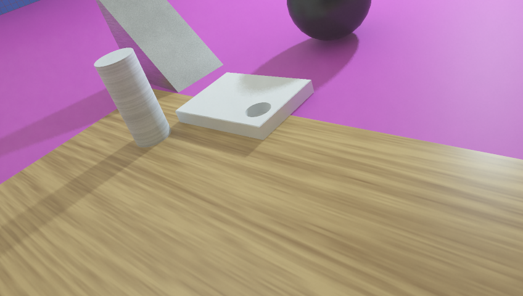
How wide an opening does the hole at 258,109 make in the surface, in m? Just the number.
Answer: 0.017
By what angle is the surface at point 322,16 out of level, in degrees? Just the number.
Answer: 84
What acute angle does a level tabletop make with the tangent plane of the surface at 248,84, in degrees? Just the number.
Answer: 0
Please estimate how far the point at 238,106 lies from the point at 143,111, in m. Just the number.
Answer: 0.062
